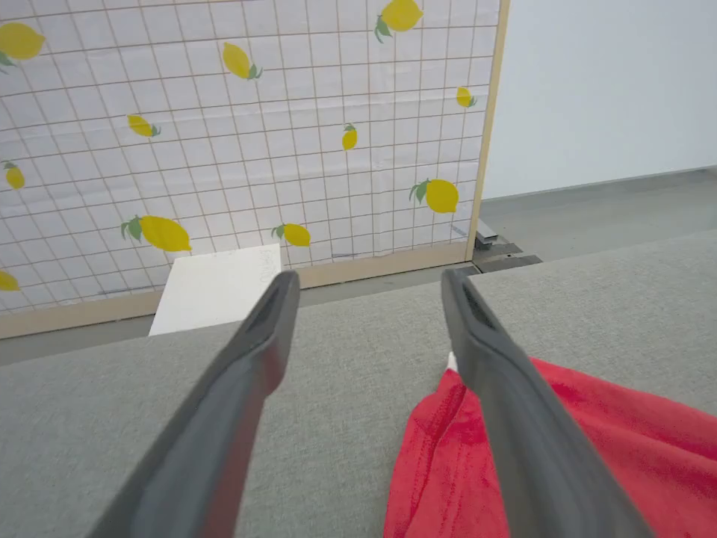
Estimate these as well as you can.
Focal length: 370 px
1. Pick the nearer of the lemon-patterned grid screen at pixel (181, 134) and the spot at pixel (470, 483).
The spot at pixel (470, 483).
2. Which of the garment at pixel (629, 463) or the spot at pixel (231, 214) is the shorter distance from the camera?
The garment at pixel (629, 463).
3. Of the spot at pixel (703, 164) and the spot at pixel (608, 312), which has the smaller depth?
The spot at pixel (608, 312).
